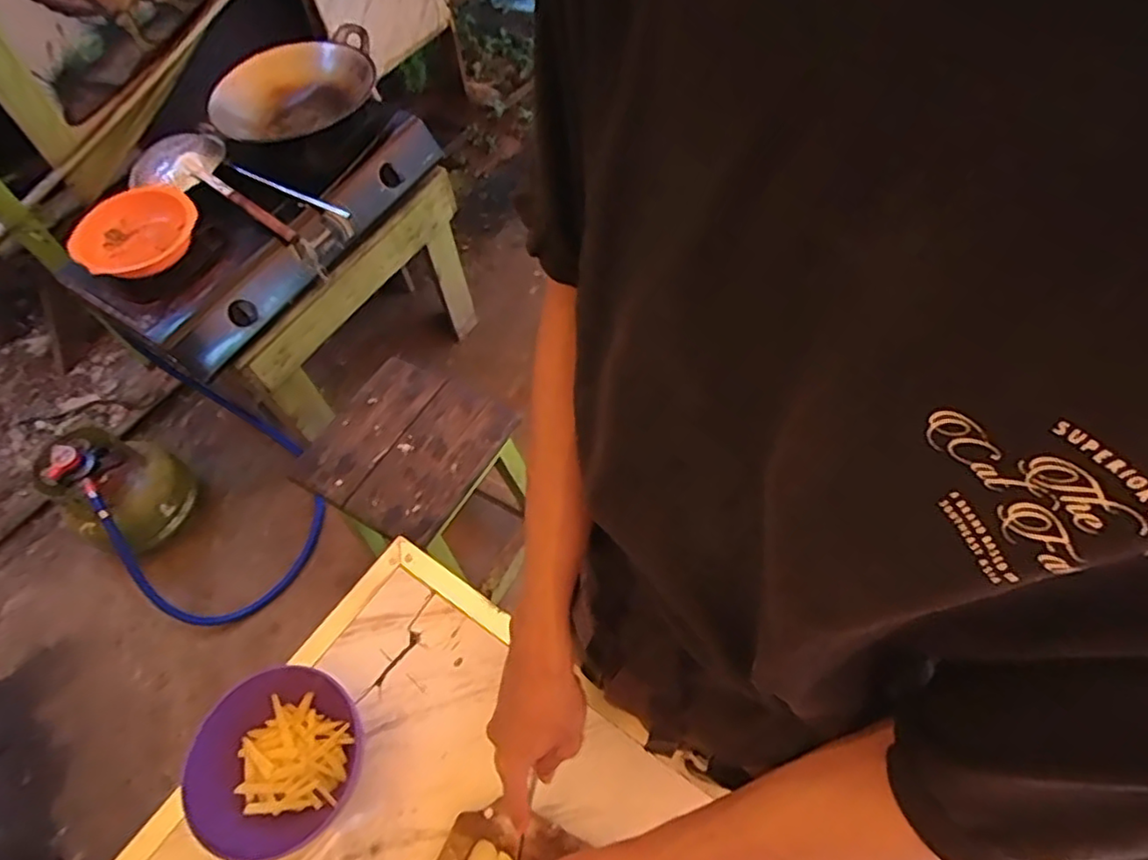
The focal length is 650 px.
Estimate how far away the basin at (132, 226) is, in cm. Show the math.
Edges: (70, 257), (198, 211)
True size ≈ 25.0 cm
Size in pixels = √((198 − 70)² + (257 − 211)²) = 136 px
Distance from the camera = focal length × true size ÷ size in pixels = 650 × 25.0 ÷ 136 = 119.5 cm
